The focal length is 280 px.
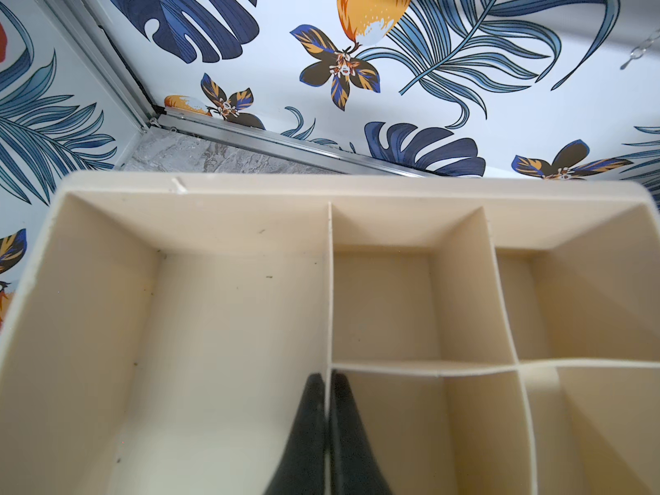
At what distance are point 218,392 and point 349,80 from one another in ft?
1.188

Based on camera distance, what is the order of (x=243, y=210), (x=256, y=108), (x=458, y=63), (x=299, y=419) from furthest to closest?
(x=256, y=108) > (x=458, y=63) > (x=243, y=210) > (x=299, y=419)

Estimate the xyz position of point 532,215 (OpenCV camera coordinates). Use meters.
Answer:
(0.081, -0.012, 0.111)

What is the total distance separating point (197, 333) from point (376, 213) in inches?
4.08

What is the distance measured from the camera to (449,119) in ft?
1.214

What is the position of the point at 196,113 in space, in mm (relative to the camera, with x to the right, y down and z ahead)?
(-239, -225, 485)

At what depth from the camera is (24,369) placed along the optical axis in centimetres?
8.8

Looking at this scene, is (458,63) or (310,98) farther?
(310,98)

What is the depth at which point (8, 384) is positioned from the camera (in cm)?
8.4

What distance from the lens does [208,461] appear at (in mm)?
123

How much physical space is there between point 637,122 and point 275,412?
18.27 inches

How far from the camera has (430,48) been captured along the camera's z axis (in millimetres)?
297

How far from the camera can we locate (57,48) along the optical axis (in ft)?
1.126

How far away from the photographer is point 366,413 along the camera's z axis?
0.410 ft

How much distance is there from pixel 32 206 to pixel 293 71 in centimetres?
39.2

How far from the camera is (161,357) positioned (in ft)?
0.447

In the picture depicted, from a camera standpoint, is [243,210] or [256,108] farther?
[256,108]
